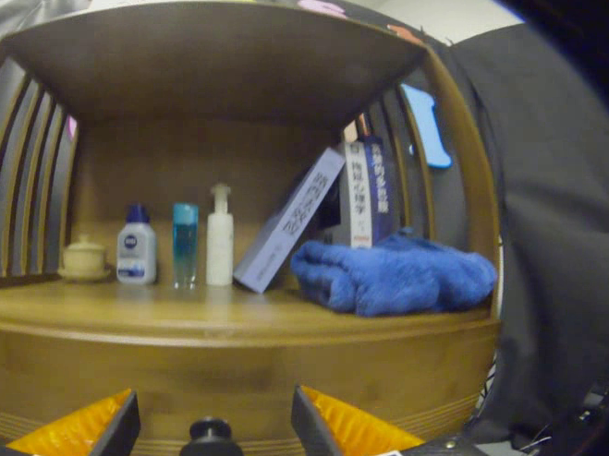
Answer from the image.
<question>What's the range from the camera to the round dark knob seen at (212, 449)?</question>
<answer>4.5in</answer>
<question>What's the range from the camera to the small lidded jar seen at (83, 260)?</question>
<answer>14.1in</answer>
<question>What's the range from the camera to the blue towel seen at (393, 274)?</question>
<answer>9.0in</answer>
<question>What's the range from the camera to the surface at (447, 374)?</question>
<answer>8.6in</answer>
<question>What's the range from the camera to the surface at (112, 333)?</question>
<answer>5.6in</answer>
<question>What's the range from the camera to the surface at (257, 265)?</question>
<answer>14.6in</answer>
